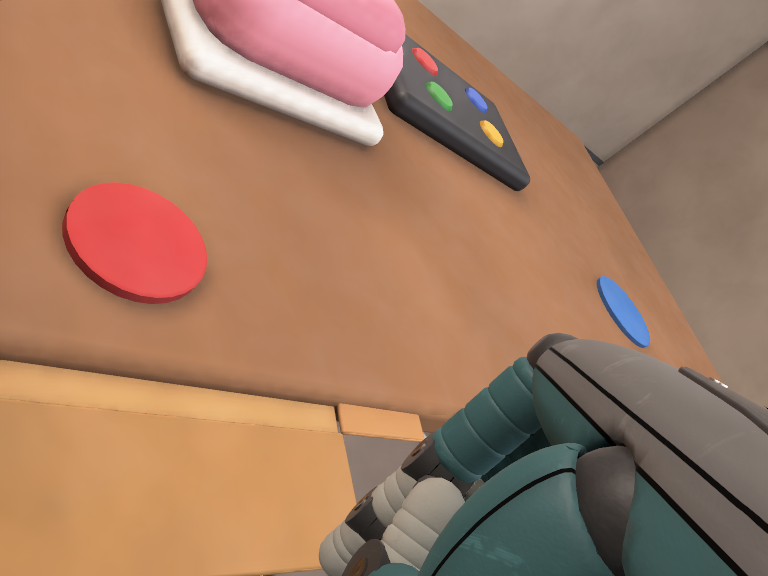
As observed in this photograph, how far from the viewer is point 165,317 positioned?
0.756 feet

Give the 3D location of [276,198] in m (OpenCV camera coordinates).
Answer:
(-0.064, -0.053, 0.327)

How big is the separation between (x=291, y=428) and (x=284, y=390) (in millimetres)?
18

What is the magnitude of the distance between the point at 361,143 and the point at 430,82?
0.561 feet

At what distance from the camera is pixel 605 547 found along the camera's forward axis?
0.07 m

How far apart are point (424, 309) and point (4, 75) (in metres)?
0.26

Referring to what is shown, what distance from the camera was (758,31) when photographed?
78.10 inches

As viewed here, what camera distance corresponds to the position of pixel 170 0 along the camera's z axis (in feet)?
1.10

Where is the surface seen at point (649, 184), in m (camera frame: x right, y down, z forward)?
(1.071, -0.418, 2.224)

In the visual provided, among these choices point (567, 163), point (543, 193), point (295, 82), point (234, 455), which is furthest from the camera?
point (567, 163)

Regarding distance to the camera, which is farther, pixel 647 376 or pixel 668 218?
pixel 668 218

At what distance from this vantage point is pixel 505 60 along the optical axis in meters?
1.87

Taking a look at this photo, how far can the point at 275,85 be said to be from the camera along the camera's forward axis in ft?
1.17

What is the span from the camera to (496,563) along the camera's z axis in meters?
0.07

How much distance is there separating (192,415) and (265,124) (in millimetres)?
211

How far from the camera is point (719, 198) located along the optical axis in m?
2.02

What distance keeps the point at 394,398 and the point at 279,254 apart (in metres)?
0.10

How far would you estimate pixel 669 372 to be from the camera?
8.6cm

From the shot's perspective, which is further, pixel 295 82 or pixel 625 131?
pixel 625 131

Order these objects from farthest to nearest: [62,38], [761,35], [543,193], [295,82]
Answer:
[761,35]
[543,193]
[295,82]
[62,38]

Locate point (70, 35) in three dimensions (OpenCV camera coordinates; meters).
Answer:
(-0.161, -0.129, 0.282)

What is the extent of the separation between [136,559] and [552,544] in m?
0.16

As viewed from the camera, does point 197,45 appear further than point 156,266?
Yes
